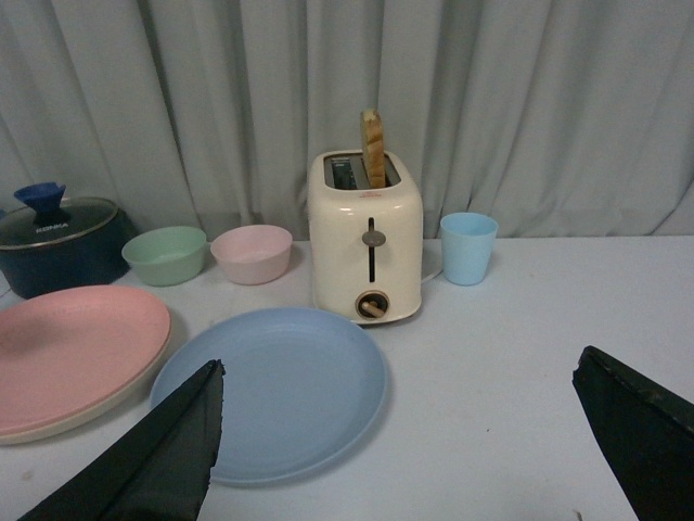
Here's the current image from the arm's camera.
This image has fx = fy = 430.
delta depth the spot at column 665, row 230 vs the spot at column 400, row 255? Answer in centimeters. 23.5
Which of these two is further from the camera: the spot at column 33, row 170, the spot at column 515, row 393? spot at column 33, row 170
Depth to the spot at column 84, row 445, please. Answer in centimeters. 38.9
From the camera's point of view, is the spot at column 251, row 282 more than 26 cm away? yes
From where this photo was taken, how far away is the spot at column 255, row 475? Answer in centimeters. 34.9
